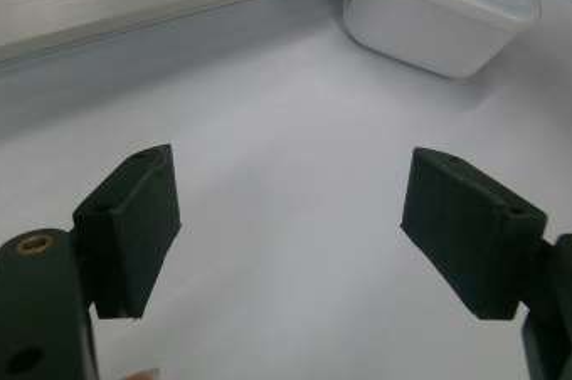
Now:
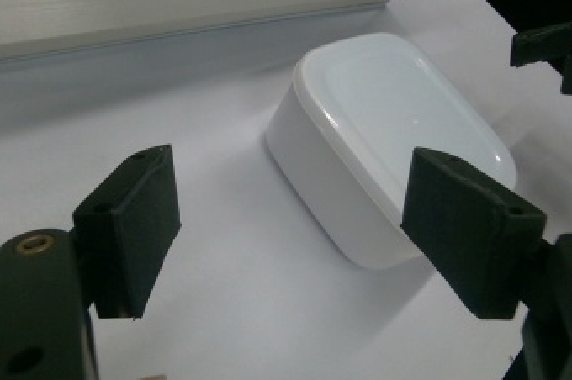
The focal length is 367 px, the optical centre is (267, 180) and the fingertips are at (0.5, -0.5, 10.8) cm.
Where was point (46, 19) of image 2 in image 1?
[34, 17]
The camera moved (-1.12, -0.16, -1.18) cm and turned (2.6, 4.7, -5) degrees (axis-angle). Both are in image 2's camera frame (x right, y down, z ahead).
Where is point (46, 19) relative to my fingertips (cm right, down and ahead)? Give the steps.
Same point in image 1: (34, 17)
Lens distortion: small
Without the rotation = (34, 17) rotated by (-2.6, -4.7, 5) degrees = (10, 7)
Parallax in x = 10 - 46 = -36 px
Pixels from centre = 10 - 267 = -257 px
Depth = (focal length × move right - pixels from centre × move ahead) / parallax = (367 × (-1.12) - (-257) × (-1.18)) / (-36) = (-411.04 - 303.26) / (-36) = -714.3 / (-36) = 19.8 cm
Right of the camera ≈ -12.1 cm
Down from the camera ≈ -8.8 cm
Offset = (right, down, depth) - fingertips = (-12.1, -8.8, 19.8) - (0.5, -0.5, 10.8) = (-12.6, -8.3, 9.0) cm
Between the fingers? no
